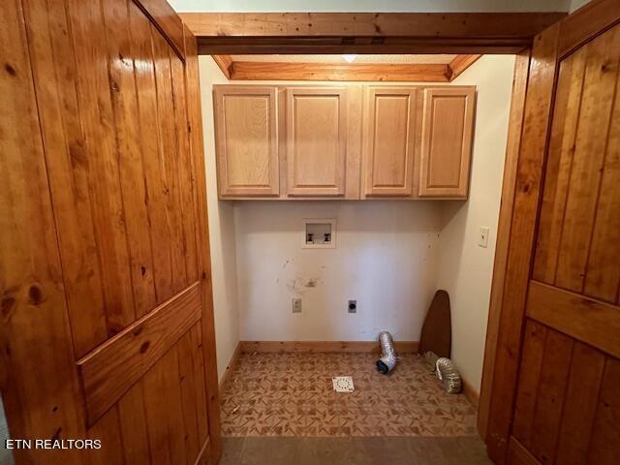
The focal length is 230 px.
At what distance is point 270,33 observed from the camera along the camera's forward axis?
1021 millimetres

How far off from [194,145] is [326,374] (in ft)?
6.28

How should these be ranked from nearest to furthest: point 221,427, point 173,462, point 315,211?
1. point 173,462
2. point 221,427
3. point 315,211

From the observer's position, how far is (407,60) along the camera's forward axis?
179 cm

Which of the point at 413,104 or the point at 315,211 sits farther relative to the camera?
the point at 315,211

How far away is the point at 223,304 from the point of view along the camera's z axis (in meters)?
1.83

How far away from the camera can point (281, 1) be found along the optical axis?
102 cm

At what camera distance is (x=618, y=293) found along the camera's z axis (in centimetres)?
81

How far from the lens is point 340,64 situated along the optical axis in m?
1.81

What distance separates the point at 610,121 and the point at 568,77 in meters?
0.25

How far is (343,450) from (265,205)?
5.79 feet

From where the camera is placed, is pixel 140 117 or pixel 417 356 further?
pixel 417 356

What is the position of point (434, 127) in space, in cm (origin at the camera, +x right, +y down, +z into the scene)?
(87, -74, 164)

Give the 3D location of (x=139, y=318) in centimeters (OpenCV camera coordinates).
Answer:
(-54, 27, 74)

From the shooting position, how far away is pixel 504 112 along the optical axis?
1.40 metres

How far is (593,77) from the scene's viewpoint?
86cm

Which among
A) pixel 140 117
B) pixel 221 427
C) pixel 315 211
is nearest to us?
pixel 140 117

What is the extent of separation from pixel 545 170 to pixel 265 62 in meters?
1.89

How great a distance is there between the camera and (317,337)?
2.24 metres

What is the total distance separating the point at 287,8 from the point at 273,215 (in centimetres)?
138

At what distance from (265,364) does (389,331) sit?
3.86 ft

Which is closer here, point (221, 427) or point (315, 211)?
point (221, 427)

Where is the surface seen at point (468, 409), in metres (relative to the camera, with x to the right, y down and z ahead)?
(1.09, 1.22, 1.62)
